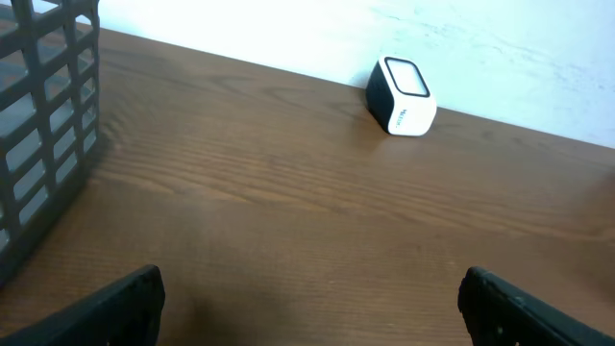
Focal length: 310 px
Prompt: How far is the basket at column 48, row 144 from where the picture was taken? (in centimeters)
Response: Its depth is about 18.7 centimeters.

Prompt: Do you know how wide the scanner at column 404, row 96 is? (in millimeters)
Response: Maybe 111 millimeters.

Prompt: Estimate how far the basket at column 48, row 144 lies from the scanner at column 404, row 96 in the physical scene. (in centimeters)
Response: My estimate is 42.5 centimeters.

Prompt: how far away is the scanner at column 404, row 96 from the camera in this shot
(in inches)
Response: About 18.5 inches from the camera.

